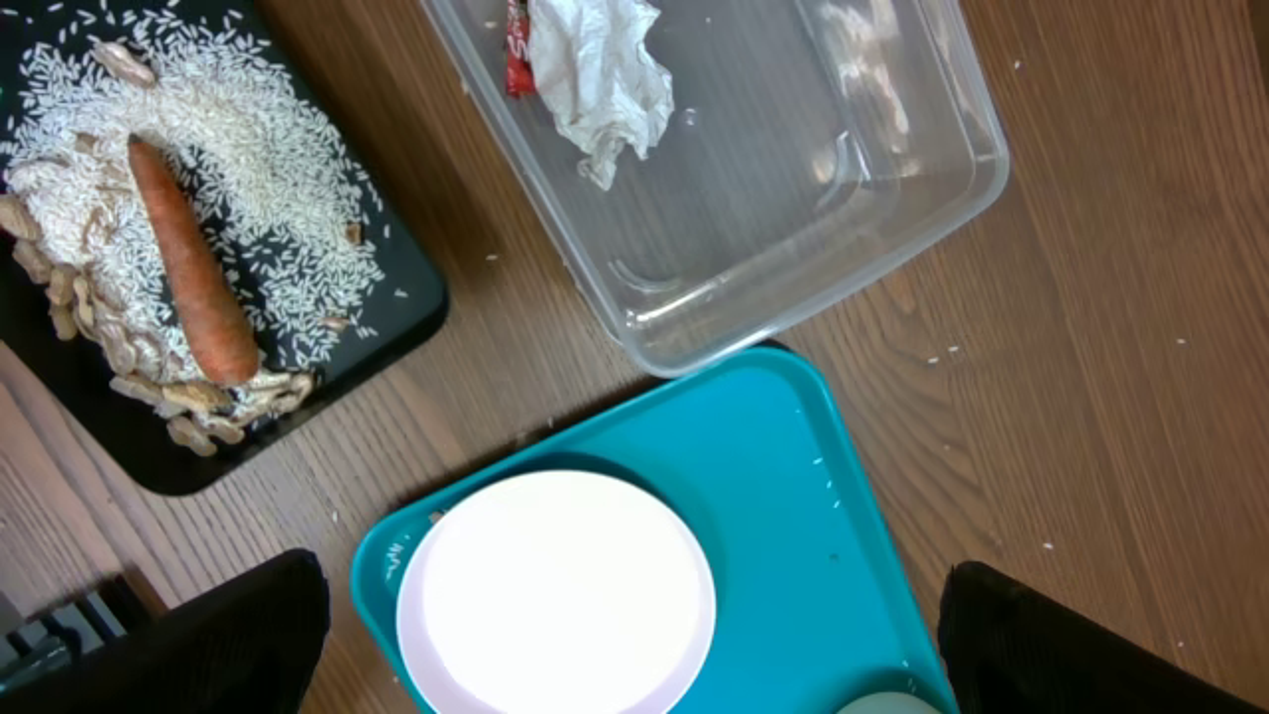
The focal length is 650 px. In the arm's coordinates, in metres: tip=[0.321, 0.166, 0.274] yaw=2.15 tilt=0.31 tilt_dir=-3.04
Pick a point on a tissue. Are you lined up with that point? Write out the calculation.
Tissue: at (601, 80)
Spot straight below the gripper: (562, 331)
Gap right in the picture: about 0.018 m
Gap up in the picture: about 0.124 m
Picture right, in the arm's axes = (cos(yaw), sin(yaw)) = (cos(2.15), sin(2.15)) = (-0.547, 0.837)
Picture up, in the arm's axes = (-sin(yaw), cos(yaw)) = (-0.837, -0.547)
Move = gap right * picture right + gap up * picture up = 0.018 * (-0.547, 0.837) + 0.124 * (-0.837, -0.547) = (-0.114, -0.053) m
Target = tip + move = (0.321, 0.166) + (-0.114, -0.053) = (0.207, 0.113) m
Distance to move = sqrt((-0.114)^2 + (-0.053)^2) = 0.126 m
Lined up (within 0.02 m)? 0.126 >= 0.02, so no
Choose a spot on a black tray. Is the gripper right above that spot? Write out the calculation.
Black tray: at (68, 365)
Spot straight below the gripper: (562, 331)
Gap right in the picture: about -0.244 m
Gap up in the picture: about -0.011 m
Picture right, in the arm's axes = (cos(yaw), sin(yaw)) = (cos(2.15), sin(2.15)) = (-0.547, 0.837)
Picture up, in the arm's axes = (-sin(yaw), cos(yaw)) = (-0.837, -0.547)
Move = gap right * picture right + gap up * picture up = -0.244 * (-0.547, 0.837) + (-0.011) * (-0.837, -0.547) = (0.143, -0.198) m
Target = tip + move = (0.321, 0.166) + (0.143, -0.198) = (0.464, -0.032) m
Distance to move = sqrt(0.143^2 + (-0.198)^2) = 0.244 m
Lined up (within 0.02 m)? 0.244 >= 0.02, so no
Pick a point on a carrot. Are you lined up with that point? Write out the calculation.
Carrot: at (209, 310)
Spot straight below the gripper: (562, 331)
Gap right in the picture: about -0.175 m
Gap up in the picture: about 0.015 m
Picture right, in the arm's axes = (cos(yaw), sin(yaw)) = (cos(2.15), sin(2.15)) = (-0.547, 0.837)
Picture up, in the arm's axes = (-sin(yaw), cos(yaw)) = (-0.837, -0.547)
Move = gap right * picture right + gap up * picture up = -0.175 * (-0.547, 0.837) + 0.015 * (-0.837, -0.547) = (0.083, -0.155) m
Target = tip + move = (0.321, 0.166) + (0.083, -0.155) = (0.404, 0.011) m
Distance to move = sqrt(0.083^2 + (-0.155)^2) = 0.176 m
Lined up (within 0.02 m)? 0.176 >= 0.02, so no
